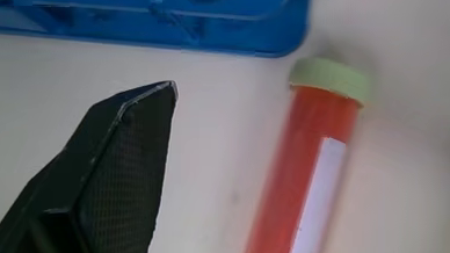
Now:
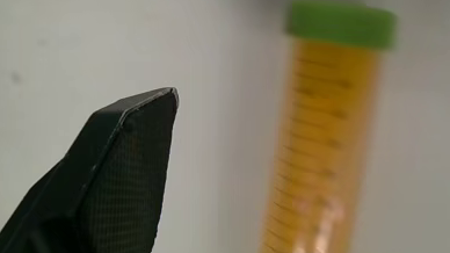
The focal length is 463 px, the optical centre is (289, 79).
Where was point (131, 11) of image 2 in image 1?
[341, 167]
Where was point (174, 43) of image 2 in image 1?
[372, 204]
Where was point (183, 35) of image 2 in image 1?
[382, 199]
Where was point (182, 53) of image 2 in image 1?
[377, 215]
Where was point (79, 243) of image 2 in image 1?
on the gripper
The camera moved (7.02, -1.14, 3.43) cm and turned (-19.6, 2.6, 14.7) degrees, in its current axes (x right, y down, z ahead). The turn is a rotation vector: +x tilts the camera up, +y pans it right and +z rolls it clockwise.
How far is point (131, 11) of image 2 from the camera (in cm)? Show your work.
Same point in image 1: (341, 167)
Lens distortion: small
With the camera's turn undone = (341, 167) rotated by (19.6, -2.6, -14.7) degrees = (320, -5)
Parallax in x = 320 - 131 = 189 px
Pixels from centre = 320 - 289 = 31 px
Depth = (focal length * move right - pixels from centre * move ahead) / parallax = (463 * 7.02 - 31 * 3.43) / 189 = (3250.26 - 106.33) / 189 = 3143.93 / 189 = 16.6 cm
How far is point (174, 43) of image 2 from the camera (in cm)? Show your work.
Same point in image 1: (372, 204)
Lens distortion: small
With the camera's turn undone = (372, 204) rotated by (19.6, -2.6, -14.7) degrees = (357, 22)
Parallax in x = 357 - 174 = 183 px
Pixels from centre = 357 - 289 = 68 px
Depth = (focal length * move right - pixels from centre * move ahead) / parallax = (463 * 7.02 - 68 * 3.43) / 183 = (3250.26 - 233.24) / 183 = 3017.02 / 183 = 16.5 cm
